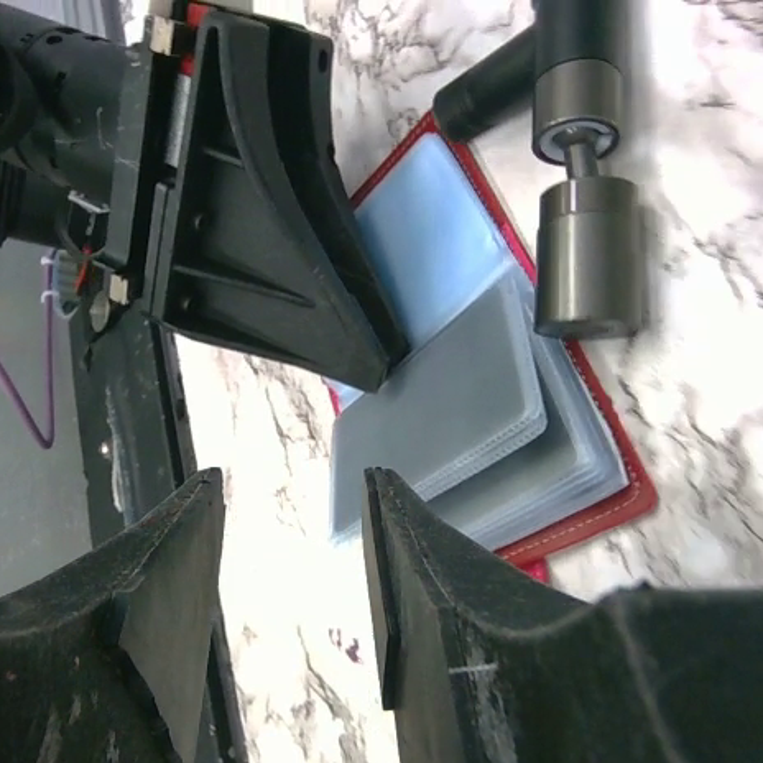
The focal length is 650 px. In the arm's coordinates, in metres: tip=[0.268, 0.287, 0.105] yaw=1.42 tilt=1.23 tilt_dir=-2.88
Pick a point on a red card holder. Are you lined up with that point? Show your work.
Red card holder: pixel (638, 497)
Where the gripper would land if lowered vertically: (457, 487)
Offset right in the picture ≈ 0.041 m
Offset up in the picture ≈ -0.004 m
Picture right, in the arm's axes = (cos(yaw), sin(yaw)) = (cos(1.42), sin(1.42)) = (0.150, 0.989)
Picture up, in the arm's axes = (-sin(yaw), cos(yaw)) = (-0.989, 0.150)
Move = offset right · picture right + offset up · picture up = 0.041 · (0.150, 0.989) + (-0.004) · (-0.989, 0.150) = (0.010, 0.040) m
New position = tip + move = (0.268, 0.287) + (0.010, 0.040) = (0.278, 0.327) m
Length of the move = √(0.010² + 0.040²) = 0.041 m
Lined up (within 0.02 m)? 0.041 ≥ 0.02, so no
